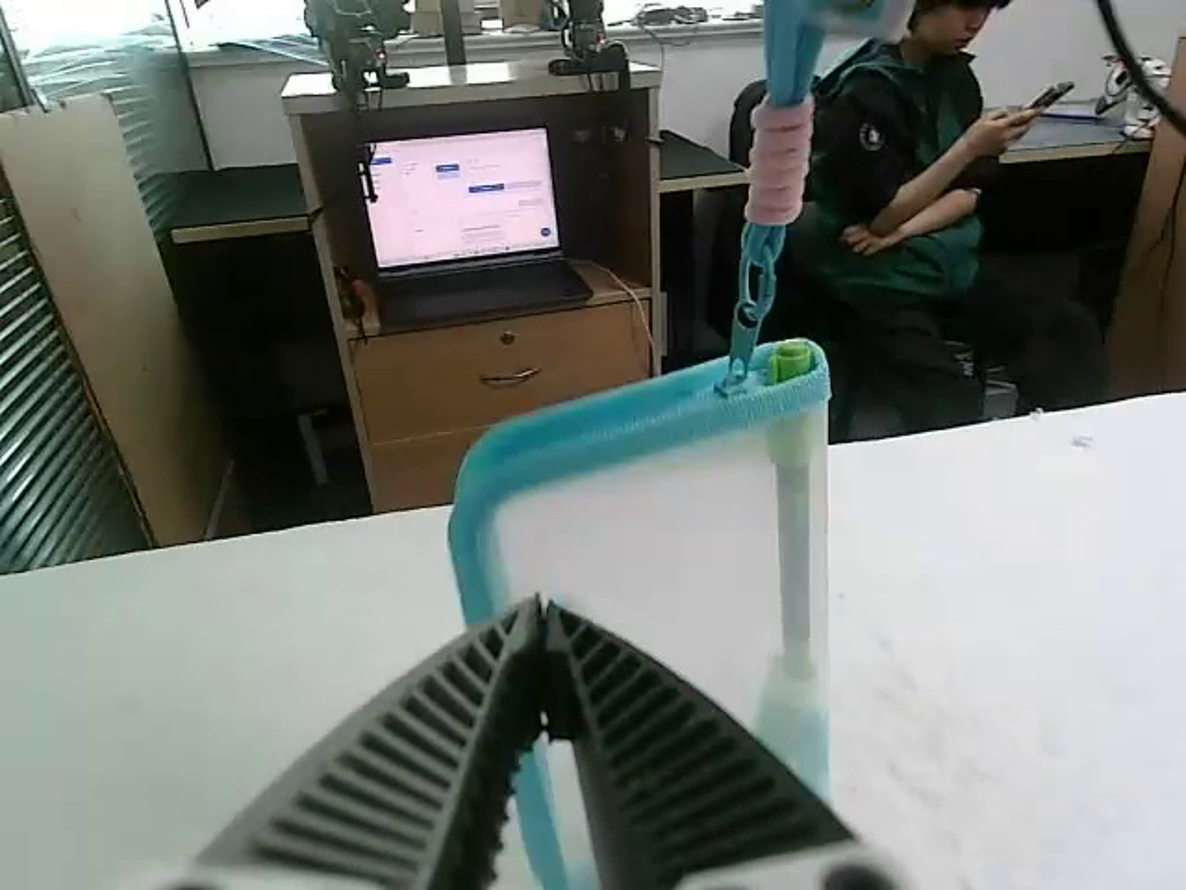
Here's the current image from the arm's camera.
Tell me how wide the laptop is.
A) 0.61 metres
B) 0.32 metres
B
